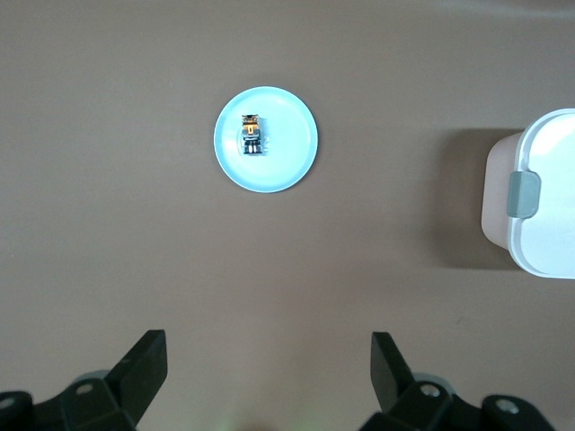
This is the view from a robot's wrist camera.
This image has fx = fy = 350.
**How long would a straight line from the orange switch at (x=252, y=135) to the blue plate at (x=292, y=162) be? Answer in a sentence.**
Taking depth into account, the orange switch at (x=252, y=135) and the blue plate at (x=292, y=162) are 88 millimeters apart.

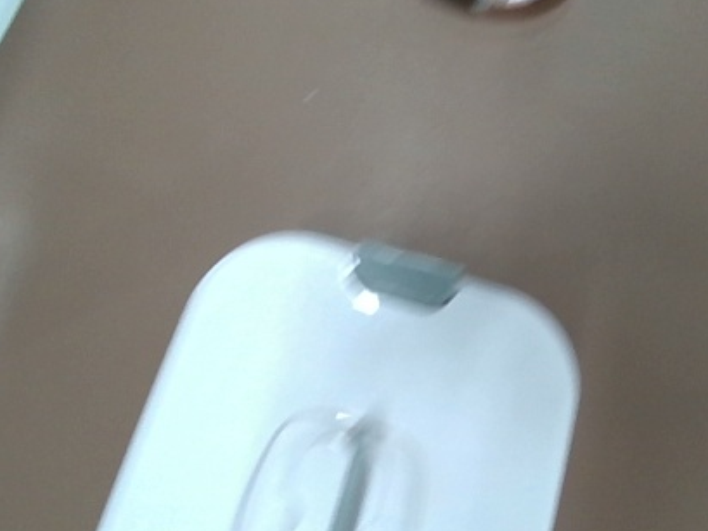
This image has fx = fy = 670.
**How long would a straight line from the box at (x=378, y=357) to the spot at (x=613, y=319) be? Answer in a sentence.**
Taking depth into account, the box at (x=378, y=357) and the spot at (x=613, y=319) are 257 millimeters apart.

